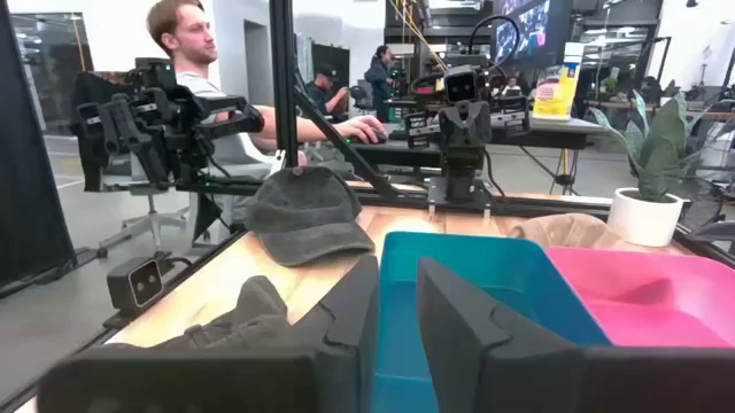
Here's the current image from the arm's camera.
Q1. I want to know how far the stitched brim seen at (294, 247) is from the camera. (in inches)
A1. Estimated at 21.4 inches.

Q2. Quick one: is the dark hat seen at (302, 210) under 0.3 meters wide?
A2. yes

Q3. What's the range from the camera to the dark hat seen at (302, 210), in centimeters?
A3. It's about 59.4 centimeters away.

